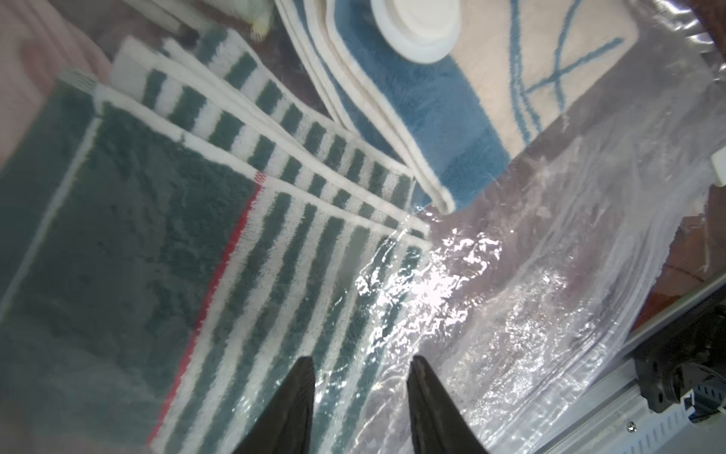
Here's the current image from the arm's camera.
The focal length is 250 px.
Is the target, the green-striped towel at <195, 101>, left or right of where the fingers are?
In this image, the green-striped towel at <195, 101> sits on the gripper's left.
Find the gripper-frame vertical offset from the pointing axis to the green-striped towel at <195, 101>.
In the gripper frame, the vertical correction needed to align with the green-striped towel at <195, 101> is 3.3 inches up.
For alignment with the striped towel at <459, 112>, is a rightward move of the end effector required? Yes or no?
Yes.
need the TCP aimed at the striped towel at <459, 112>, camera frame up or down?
The gripper, to aim squarely at the striped towel at <459, 112>, must move in the image up.
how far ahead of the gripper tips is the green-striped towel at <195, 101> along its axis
Ignoring sideways offset, the green-striped towel at <195, 101> is ahead of the fingertips along the gripper's axis by 2.2 inches.
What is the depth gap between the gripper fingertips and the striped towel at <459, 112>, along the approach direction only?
Counting only the direction the gripper points, the striped towel at <459, 112> is ahead of the jaw tips by 3.9 inches.
